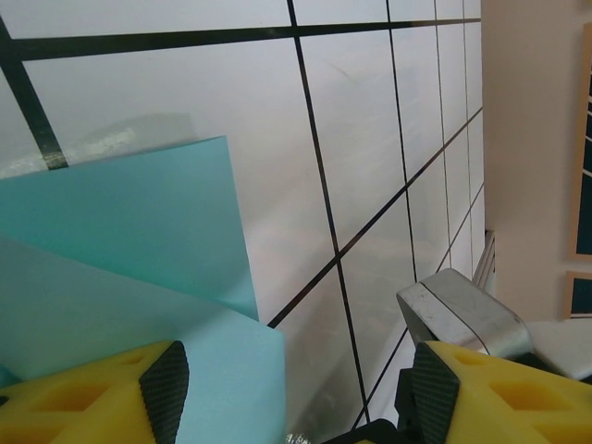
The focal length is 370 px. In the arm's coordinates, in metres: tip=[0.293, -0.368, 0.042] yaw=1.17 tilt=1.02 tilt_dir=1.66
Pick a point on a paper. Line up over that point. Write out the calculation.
Paper: at (153, 217)
Spot straight below the gripper: (222, 335)
Gap right in the image ≈ -0.019 m
Gap up in the image ≈ 0.035 m
Image right, in the arm's axes = (cos(yaw), sin(yaw)) = (cos(1.17), sin(1.17)) = (0.390, 0.921)
Image up, in the arm's axes = (-sin(yaw), cos(yaw)) = (-0.921, 0.390)
Move = gap right · image right + gap up · image up = -0.019 · (0.390, 0.921) + 0.035 · (-0.921, 0.390) = (-0.040, -0.004) m
New position = tip + move = (0.293, -0.368) + (-0.040, -0.004) = (0.253, -0.372) m
Length of the move = √((-0.040)² + (-0.004)²) = 0.040 m
Already lined up (within 0.02 m)? 0.040 ≥ 0.02, so no
